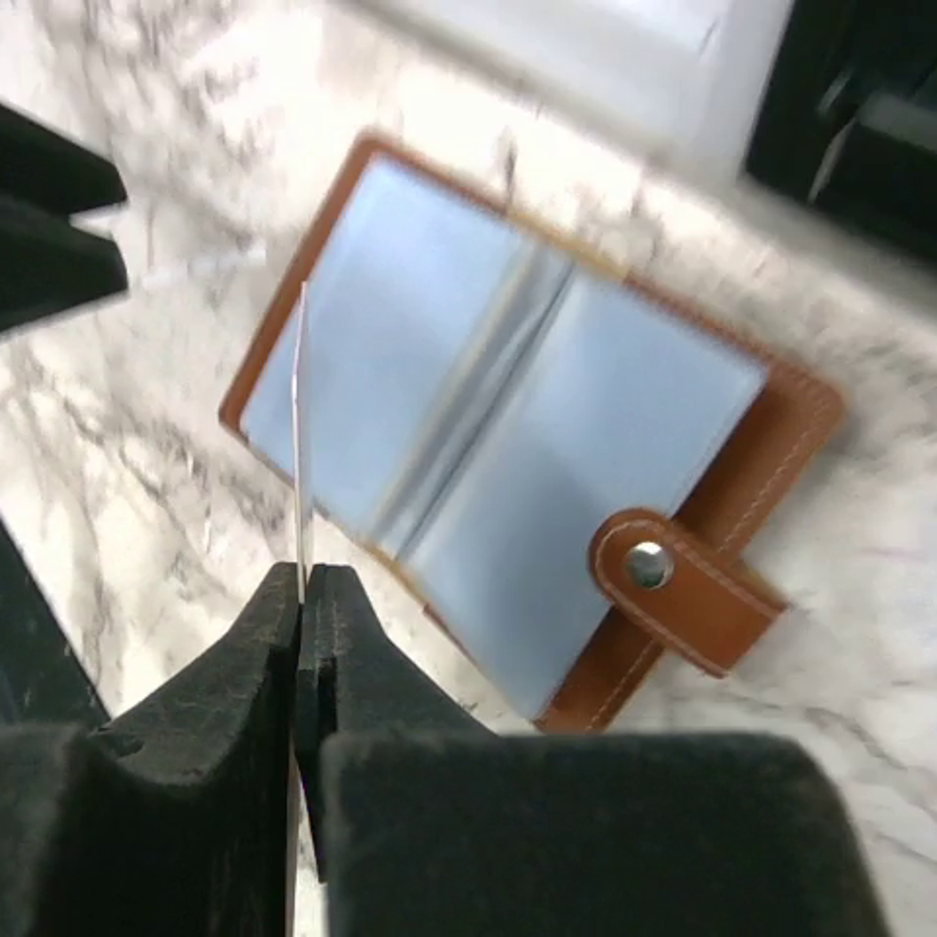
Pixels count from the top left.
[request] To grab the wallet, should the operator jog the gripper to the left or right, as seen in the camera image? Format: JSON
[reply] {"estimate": "right"}
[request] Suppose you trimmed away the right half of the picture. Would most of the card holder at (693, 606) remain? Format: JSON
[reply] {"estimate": "no"}
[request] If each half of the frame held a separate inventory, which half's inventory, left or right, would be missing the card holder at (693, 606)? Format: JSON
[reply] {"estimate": "left"}
